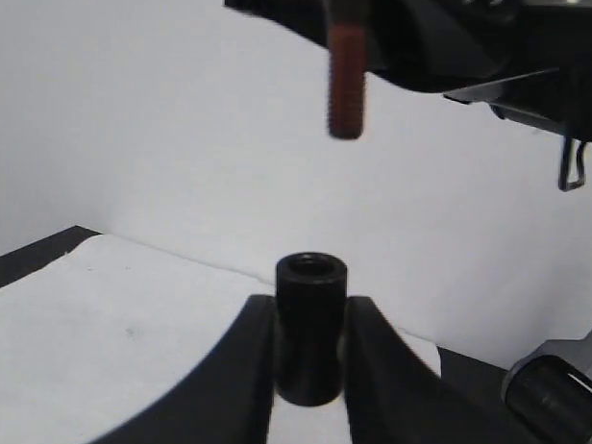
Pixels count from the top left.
Please determine how far apart the spot at (300,356) and the black sleeve @ (310,287) are. Give it in centimetres. Roughly is fine. -> 2 centimeters
Please determine how far apart the rust-coloured bolt @ (345,81) and the spot at (17,210) are. Give it in centimetres. Roughly is fine. -> 84 centimeters
Please determine how far apart the spot at (185,391) and the spot at (388,368) are. Give it in centimetres. Roughly is fine. -> 3 centimeters
Please determine how far apart the spot at (240,77) and the spot at (309,261) are. Give it in centimetres. Roughly is fine. -> 54 centimeters
Ranking the rust-coloured bolt @ (345,81) and the spot at (17,210) by distance from the camera, which comes out farther? -> the spot at (17,210)
Camera-wise, the black sleeve @ (310,287) or the spot at (185,391), which is closer? -> the spot at (185,391)
Nearer to camera: the spot at (240,77), or the spot at (388,368)? -> the spot at (388,368)
What's the z-distance of the spot at (300,356) from the camera? Give it in centimetres. Roughly is fine. -> 11 centimeters
